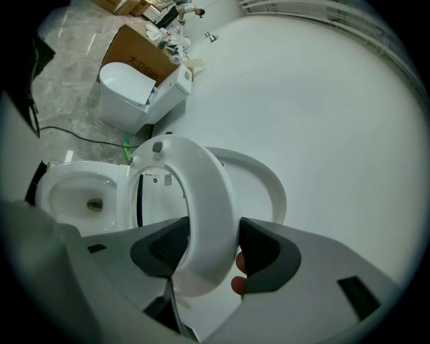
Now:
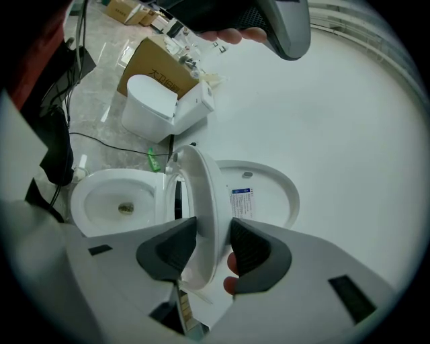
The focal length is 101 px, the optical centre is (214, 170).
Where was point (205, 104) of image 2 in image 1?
[179, 87]
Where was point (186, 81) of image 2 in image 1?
[165, 67]
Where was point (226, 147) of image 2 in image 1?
[200, 135]
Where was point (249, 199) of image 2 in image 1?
hidden
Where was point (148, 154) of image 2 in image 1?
[124, 147]
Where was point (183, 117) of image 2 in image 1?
[156, 104]
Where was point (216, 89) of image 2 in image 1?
[199, 76]
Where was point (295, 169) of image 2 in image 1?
[281, 159]
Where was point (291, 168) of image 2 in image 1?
[276, 158]
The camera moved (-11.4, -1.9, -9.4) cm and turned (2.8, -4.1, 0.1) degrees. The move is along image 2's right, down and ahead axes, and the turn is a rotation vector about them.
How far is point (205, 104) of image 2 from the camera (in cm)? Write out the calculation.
Same point in image 1: (179, 87)
Lens distortion: too large to triangulate
Depth by eye ~ 62.5 cm
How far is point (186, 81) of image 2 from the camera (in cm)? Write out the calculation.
Same point in image 1: (165, 67)
Lens distortion: too large to triangulate
Depth by eye ~ 78.9 cm
